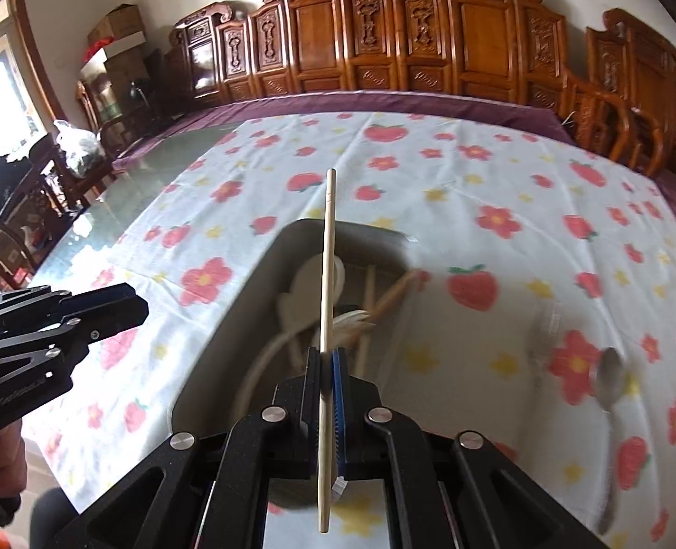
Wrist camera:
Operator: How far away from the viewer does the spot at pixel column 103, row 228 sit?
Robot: 0.456 m
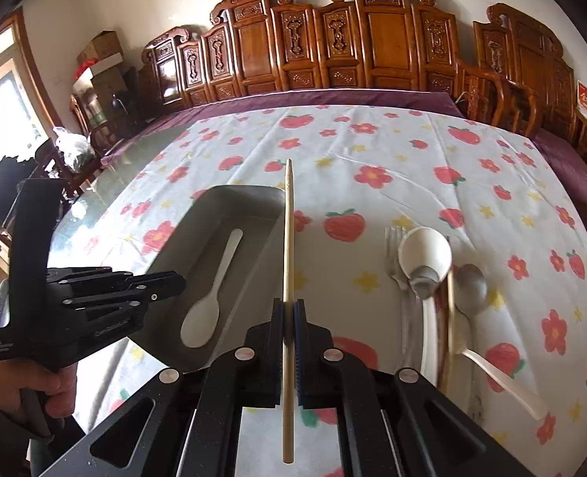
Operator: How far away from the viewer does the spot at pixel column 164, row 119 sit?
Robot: 1.350 m
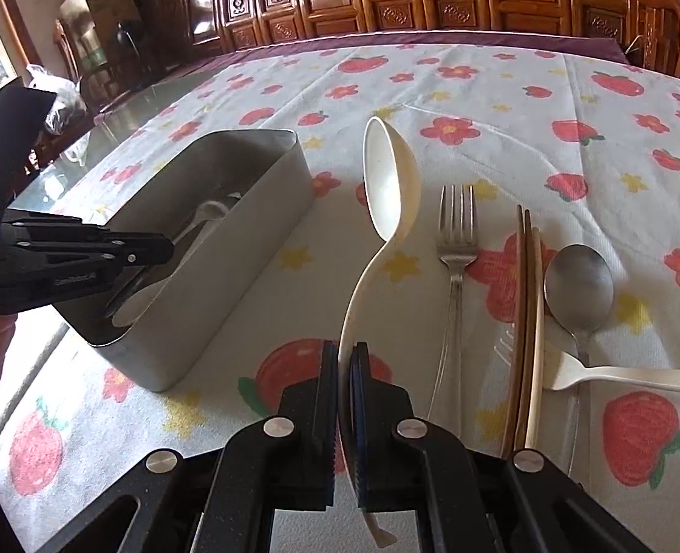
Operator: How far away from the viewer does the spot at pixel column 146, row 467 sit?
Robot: 0.064 m
